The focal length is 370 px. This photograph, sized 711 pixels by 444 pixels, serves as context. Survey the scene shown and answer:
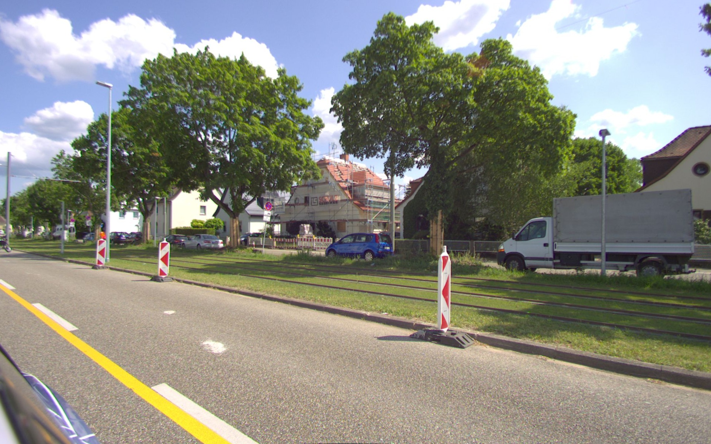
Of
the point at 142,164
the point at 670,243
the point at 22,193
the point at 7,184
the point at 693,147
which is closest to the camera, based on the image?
the point at 670,243

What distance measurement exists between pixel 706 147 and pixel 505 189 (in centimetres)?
1134

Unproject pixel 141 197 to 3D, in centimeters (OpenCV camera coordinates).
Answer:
(-2349, -252, 4158)

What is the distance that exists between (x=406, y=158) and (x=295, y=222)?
89.8ft

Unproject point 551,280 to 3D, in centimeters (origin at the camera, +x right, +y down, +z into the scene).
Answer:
(626, 180, 1149)

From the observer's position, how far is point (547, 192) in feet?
69.6

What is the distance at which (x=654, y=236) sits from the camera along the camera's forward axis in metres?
11.4

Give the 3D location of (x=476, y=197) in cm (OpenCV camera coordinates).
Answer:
(822, -150, 2411)

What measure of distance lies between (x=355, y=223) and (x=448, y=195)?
840 inches

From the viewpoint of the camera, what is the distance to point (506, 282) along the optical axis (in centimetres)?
1121

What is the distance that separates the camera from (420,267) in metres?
14.9

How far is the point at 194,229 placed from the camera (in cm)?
5055

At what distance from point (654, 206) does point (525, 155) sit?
422 cm

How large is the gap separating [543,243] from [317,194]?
2857cm

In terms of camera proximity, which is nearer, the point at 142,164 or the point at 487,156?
the point at 487,156

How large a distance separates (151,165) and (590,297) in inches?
1522

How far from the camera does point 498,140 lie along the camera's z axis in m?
16.1

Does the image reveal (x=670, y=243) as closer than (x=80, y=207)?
Yes

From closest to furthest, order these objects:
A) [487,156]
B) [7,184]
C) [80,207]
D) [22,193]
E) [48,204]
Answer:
[487,156] → [7,184] → [80,207] → [48,204] → [22,193]

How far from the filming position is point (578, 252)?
1272 cm

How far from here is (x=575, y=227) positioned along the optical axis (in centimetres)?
1284

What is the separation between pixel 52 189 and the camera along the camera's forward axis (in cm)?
5893
